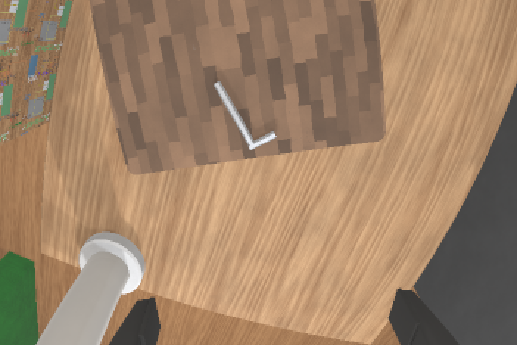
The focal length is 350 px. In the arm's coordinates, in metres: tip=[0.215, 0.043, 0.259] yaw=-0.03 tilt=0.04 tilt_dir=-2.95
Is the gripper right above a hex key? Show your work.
Hex key: pixel (239, 120)
Where the gripper would land: (257, 106)
Error right in the image ≈ -0.020 m
Error up in the image ≈ -0.014 m
Image right, in the arm's axes = (cos(yaw), sin(yaw)) = (cos(-0.03), sin(-0.03)) = (1.000, -0.030)
Image up, in the arm's axes = (-sin(yaw), cos(yaw)) = (0.030, 1.000)
Move = error right × image right + error up × image up = -0.020 × (1.000, -0.030) + (-0.014) × (0.030, 1.000) = (-0.020, -0.013) m
New position = tip + move = (0.215, 0.043) + (-0.020, -0.013) = (0.195, 0.030) m
Distance to move = √((-0.020)² + (-0.013)²) = 0.024 m
Lined up (within 0.02 m)? 0.024 ≥ 0.02, so no
